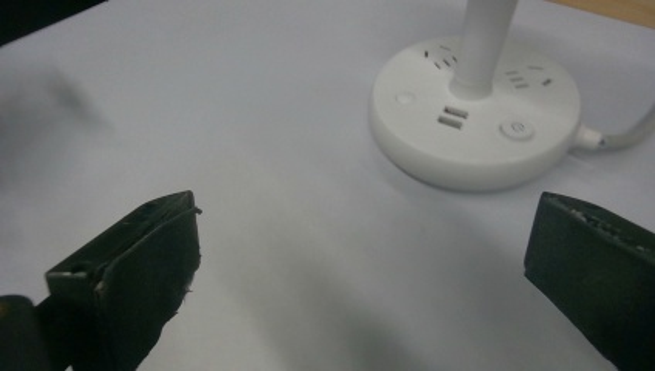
How far away from the viewer does the power button near (516, 130) sit, in inches? Round it. Answer in a sentence. The distance from the camera to the power button near (516, 130) is 7 inches.
Point (96, 33) is how far from the camera, in inches? Round it. Answer in a sentence. The distance from the camera to point (96, 33) comes out to 14 inches.
distance from the stem near (484, 42) to the power button near (516, 130), in inches? Round it. Answer in a sentence. Between the stem near (484, 42) and the power button near (516, 130), the distance is 2 inches.
From where this photo was taken, how far away is the stem near (484, 42), in inches? Round it. Tell me briefly. The stem near (484, 42) sits 7 inches from the camera.
Report the depth value at point (572, 351). Give it in inches. Round it. Tell me briefly. The photo places point (572, 351) at a depth of 6 inches.
Does point (40, 181) appear closer to the camera than point (235, 248) in this picture? Reply YES or NO. NO.
Work out how far point (595, 153) is from the camera's viewpoint. Give it in inches. Round it. Tell me briefly. In camera coordinates, point (595, 153) has a depth of 8 inches.
Does point (133, 57) appear closer to the camera than point (331, 73) in this picture? Reply YES or NO. NO.
